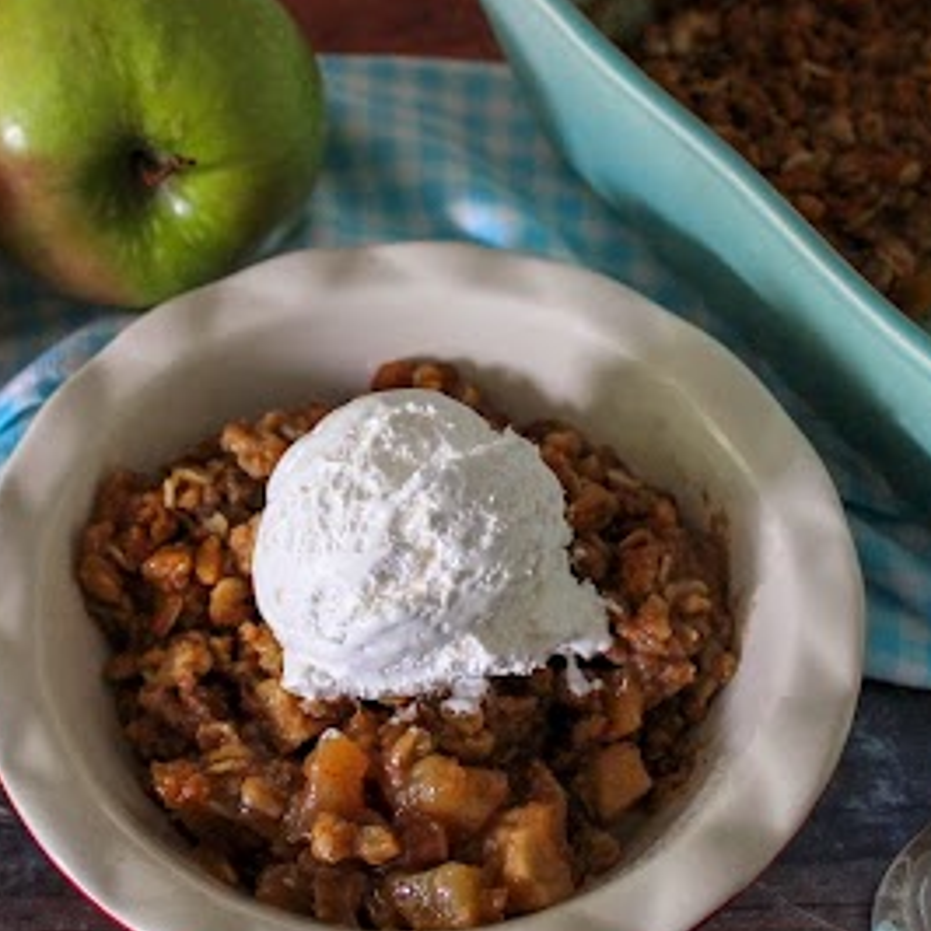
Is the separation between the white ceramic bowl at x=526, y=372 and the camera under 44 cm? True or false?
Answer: False
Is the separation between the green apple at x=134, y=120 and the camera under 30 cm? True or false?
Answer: False
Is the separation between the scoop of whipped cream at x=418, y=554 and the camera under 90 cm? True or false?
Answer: True
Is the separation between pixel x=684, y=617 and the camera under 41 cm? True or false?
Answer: False
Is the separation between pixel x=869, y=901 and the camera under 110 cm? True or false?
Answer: True
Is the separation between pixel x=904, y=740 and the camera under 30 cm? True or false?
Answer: False
